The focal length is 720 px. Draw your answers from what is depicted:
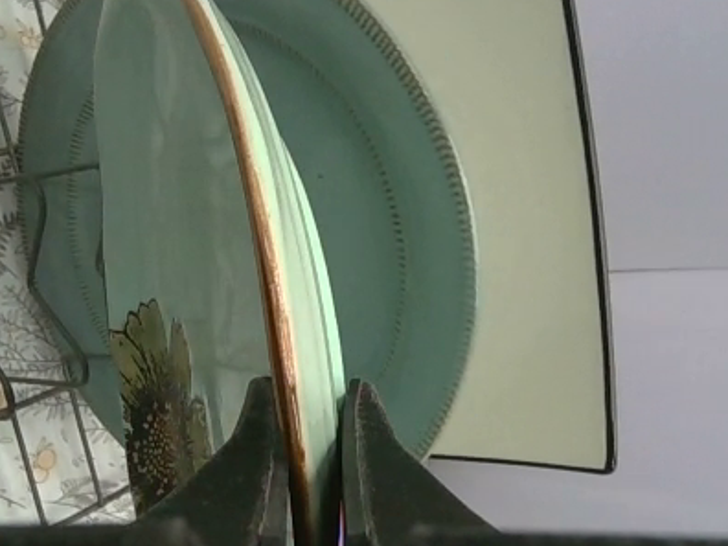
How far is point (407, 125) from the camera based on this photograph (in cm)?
21.4

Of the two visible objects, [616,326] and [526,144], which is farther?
[616,326]

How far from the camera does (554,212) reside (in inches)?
11.01

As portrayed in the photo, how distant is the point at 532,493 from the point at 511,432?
0.323m

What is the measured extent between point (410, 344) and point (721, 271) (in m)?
0.539

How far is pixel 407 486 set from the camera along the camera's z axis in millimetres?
89

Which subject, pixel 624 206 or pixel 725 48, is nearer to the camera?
pixel 725 48

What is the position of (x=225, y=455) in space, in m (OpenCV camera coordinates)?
(-0.020, 0.026, 0.100)

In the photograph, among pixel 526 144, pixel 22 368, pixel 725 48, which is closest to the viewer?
pixel 526 144

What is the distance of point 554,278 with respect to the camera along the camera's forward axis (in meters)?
0.284

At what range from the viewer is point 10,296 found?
1.078ft

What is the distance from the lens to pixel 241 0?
0.236m

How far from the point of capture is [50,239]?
1.030 ft

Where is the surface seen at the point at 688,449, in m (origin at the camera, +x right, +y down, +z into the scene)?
(0.252, 0.138, 0.566)

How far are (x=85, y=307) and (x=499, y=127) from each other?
190mm

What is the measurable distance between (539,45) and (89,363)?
234mm

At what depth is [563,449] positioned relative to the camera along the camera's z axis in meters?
0.292

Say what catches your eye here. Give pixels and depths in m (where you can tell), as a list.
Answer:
- round light green plate [170, 204]
- large white square plate [519, 188]: 0.282 m
